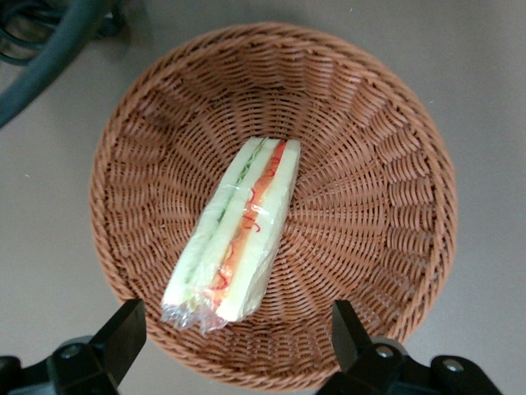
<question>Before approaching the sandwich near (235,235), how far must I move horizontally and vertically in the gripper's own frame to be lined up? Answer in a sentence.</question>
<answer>The in-plane displacement from the gripper axis to the sandwich near (235,235) amounts to 0.7 centimeters to the left and 2.2 centimeters up.</answer>
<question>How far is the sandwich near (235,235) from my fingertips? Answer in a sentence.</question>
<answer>The distance from the fingertips to the sandwich near (235,235) is 5.7 centimeters.</answer>
